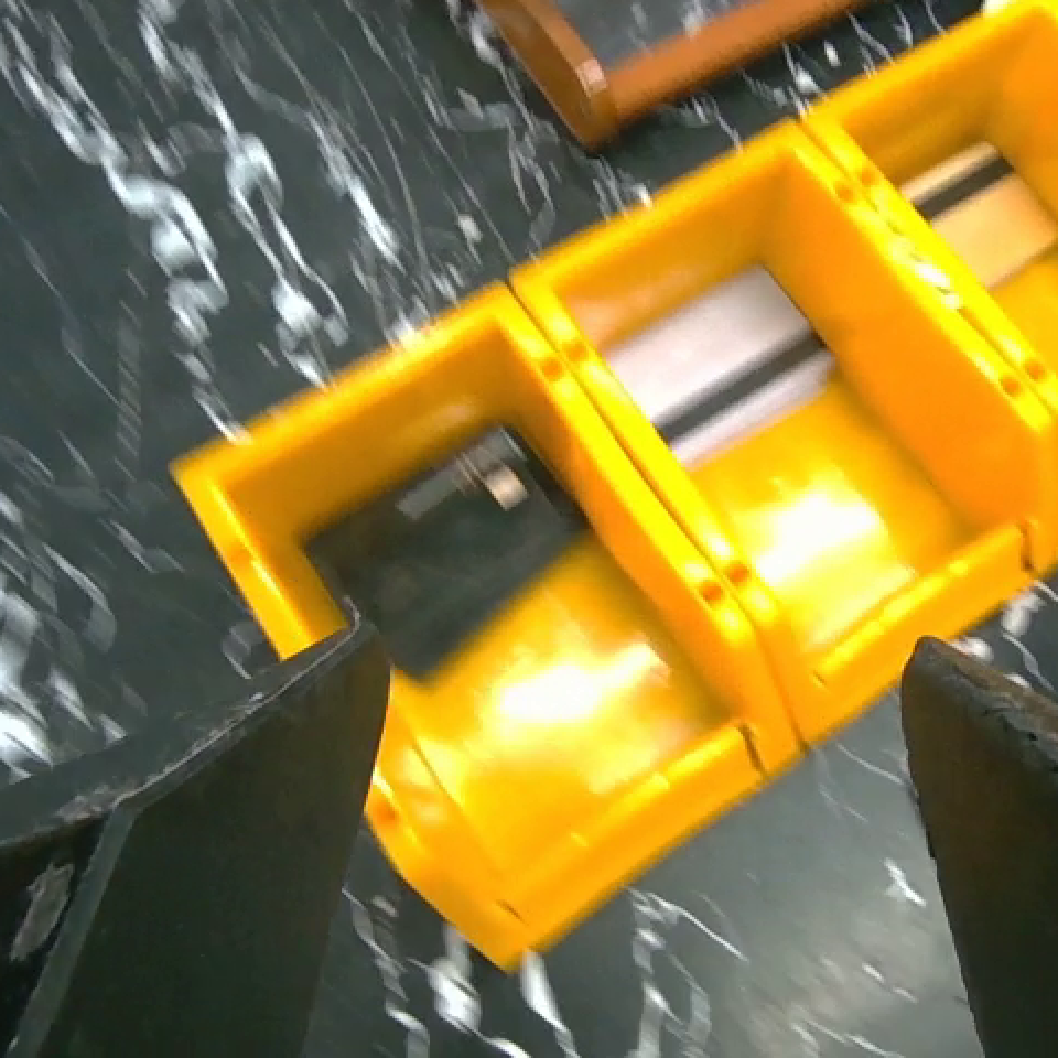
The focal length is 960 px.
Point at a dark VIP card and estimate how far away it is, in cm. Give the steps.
Location: (437, 552)
Opposite edges: (365, 612), (540, 464)
Size in pixels = √((540 − 365)² + (612 − 464)²) = 229 px
True size ≈ 8.4 cm
Depth = focal length × true size ÷ size in pixels = 960 × 8.4 ÷ 229 = 35.2 cm
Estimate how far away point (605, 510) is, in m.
0.322
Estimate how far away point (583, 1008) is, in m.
0.322
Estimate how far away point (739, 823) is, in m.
0.342
